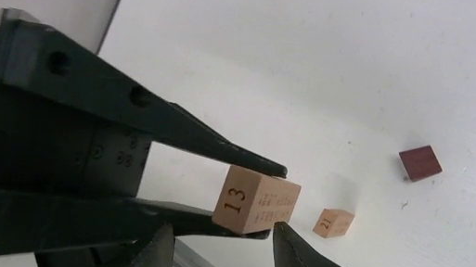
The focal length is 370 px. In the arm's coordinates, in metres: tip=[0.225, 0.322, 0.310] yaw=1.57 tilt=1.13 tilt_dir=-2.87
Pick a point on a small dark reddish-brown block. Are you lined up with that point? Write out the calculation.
Small dark reddish-brown block: pixel (420, 161)
Where the gripper would land if lowered vertically: (222, 230)
Offset right in the picture ~ 0.062 m
Offset up in the picture ~ 0.076 m
Picture right, in the arm's axes = (cos(yaw), sin(yaw)) = (cos(1.57), sin(1.57)) = (0.001, 1.000)
Picture up, in the arm's axes = (-sin(yaw), cos(yaw)) = (-1.000, 0.001)
Move = offset right * picture right + offset up * picture up = 0.062 * (0.001, 1.000) + 0.076 * (-1.000, 0.001) = (-0.076, 0.062) m
Goal = tip + move = (0.225, 0.322) + (-0.076, 0.062) = (0.149, 0.384) m
Distance to move = sqrt((-0.076)**2 + 0.062**2) = 0.098 m
Lined up (within 0.02 m)? 0.098 >= 0.02, so no
